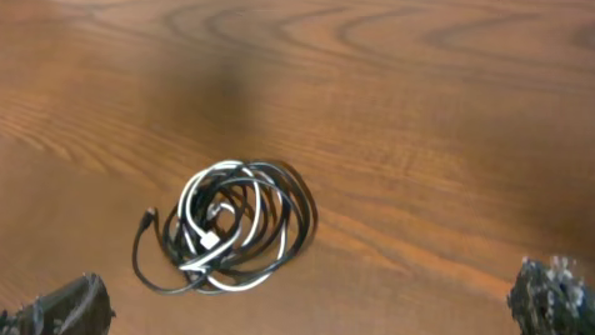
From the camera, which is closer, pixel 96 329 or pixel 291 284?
pixel 96 329

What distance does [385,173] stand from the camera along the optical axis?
37.6 cm

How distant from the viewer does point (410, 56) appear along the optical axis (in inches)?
16.78

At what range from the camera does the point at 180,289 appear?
362 mm

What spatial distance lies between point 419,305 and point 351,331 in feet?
0.187

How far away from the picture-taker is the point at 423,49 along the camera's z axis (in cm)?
42.5

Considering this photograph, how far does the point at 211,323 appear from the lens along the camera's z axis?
1.197 ft

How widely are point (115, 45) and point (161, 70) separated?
127mm

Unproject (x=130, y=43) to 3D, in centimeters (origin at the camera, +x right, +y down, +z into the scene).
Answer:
(-25.4, -18.9, 61.1)

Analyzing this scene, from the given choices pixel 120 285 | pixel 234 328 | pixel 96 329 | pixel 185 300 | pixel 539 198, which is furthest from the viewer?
pixel 120 285

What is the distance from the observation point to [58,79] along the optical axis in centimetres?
63.1

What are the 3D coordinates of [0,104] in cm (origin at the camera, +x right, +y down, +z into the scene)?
(-48.5, -10.3, 65.5)

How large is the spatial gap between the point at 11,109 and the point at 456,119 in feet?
2.152

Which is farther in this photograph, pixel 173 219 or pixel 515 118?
pixel 173 219

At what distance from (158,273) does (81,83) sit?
1.168ft

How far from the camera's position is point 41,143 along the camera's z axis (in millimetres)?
570

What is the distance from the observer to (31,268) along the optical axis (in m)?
0.468

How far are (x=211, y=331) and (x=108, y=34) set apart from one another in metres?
0.510

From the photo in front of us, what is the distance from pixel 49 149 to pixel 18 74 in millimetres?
225

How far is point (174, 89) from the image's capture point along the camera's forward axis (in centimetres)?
52.8

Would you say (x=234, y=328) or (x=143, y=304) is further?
(x=143, y=304)

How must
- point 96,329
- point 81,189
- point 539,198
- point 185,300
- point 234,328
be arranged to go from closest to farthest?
1. point 96,329
2. point 539,198
3. point 234,328
4. point 185,300
5. point 81,189

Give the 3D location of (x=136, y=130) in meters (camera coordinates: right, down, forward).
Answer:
(-0.204, -0.047, 0.514)
